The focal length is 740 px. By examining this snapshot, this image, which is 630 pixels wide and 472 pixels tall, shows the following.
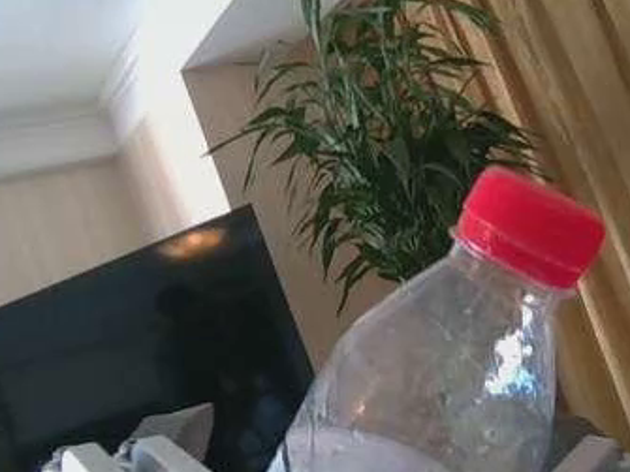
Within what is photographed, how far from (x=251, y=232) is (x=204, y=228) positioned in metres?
0.166

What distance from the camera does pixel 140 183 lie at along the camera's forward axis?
3396mm

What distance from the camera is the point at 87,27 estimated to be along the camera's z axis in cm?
286.6

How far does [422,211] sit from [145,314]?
1.081 m

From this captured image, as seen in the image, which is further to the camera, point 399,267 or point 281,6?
point 281,6

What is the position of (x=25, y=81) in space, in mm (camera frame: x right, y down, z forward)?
(-1204, -641, 3087)

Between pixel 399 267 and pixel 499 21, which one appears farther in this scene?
pixel 499 21

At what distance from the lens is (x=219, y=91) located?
9.548ft

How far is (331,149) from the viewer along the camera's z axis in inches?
84.02

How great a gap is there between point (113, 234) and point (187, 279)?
3.566 ft

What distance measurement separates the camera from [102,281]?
2.589 metres

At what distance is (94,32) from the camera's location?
2935mm

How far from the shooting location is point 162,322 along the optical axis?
254.3 centimetres

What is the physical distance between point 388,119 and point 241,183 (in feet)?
3.086

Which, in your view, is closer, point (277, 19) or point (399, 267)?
point (399, 267)

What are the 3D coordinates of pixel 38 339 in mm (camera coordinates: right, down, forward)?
(-977, 368, 2602)

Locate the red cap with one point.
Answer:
(533, 224)

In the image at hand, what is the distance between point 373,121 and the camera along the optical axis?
2057mm
